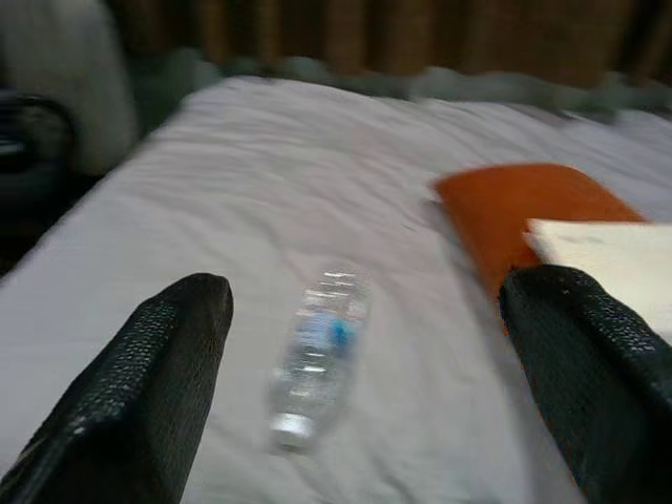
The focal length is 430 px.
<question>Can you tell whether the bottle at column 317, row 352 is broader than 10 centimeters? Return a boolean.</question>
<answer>false</answer>
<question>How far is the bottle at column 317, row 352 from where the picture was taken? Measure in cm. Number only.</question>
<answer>42.7</answer>
